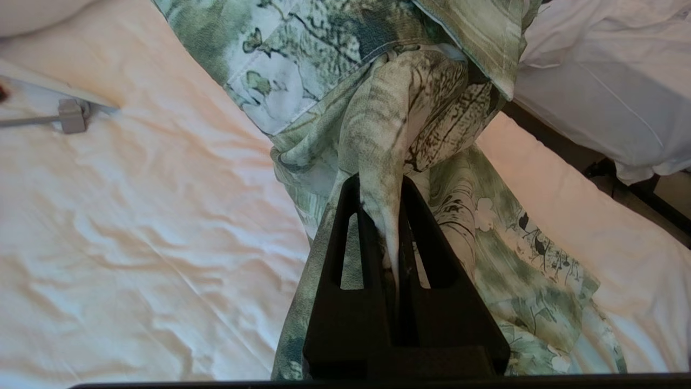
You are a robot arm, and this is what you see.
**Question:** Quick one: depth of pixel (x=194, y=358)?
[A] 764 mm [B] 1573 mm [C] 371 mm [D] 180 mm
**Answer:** C

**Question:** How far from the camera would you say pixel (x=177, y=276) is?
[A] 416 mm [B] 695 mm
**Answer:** A

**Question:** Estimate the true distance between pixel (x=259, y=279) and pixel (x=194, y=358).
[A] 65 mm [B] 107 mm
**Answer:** B

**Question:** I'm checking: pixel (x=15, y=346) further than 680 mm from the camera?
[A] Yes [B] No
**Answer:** B

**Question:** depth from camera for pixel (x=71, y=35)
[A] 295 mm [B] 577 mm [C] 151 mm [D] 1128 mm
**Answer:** B

